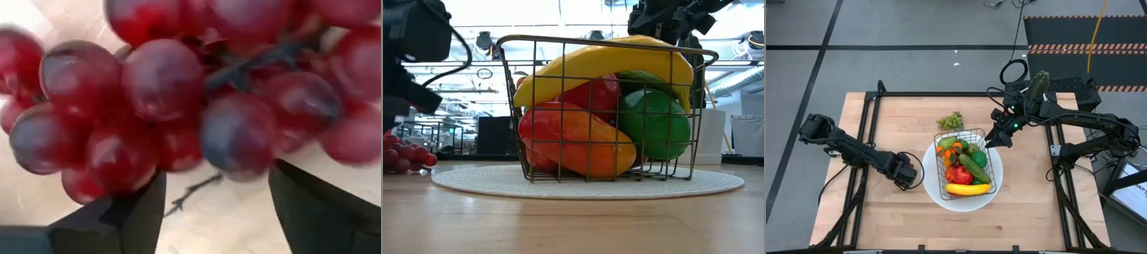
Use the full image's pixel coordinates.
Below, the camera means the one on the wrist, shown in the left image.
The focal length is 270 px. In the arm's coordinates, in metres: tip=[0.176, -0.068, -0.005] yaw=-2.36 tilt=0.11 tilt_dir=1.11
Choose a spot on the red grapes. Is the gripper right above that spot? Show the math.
Red grapes: pixel (172, 99)
Where the gripper would land: (216, 170)
Error right in the image ~ -0.011 m
Error up in the image ~ 0.040 m
Image right, in the arm's axes = (cos(yaw), sin(yaw)) = (cos(-2.36), sin(-2.36)) = (-0.710, -0.704)
Image up, in the arm's axes = (-sin(yaw), cos(yaw)) = (0.704, -0.710)
Move = error right * image right + error up * image up = -0.011 * (-0.710, -0.704) + 0.040 * (0.704, -0.710) = (0.036, -0.021) m
Target = tip + move = (0.176, -0.068) + (0.036, -0.021) = (0.212, -0.089) m
Length of the move = sqrt(0.036**2 + (-0.021)**2) = 0.042 m
Lined up (within 0.02 m)? 0.042 >= 0.02, so no
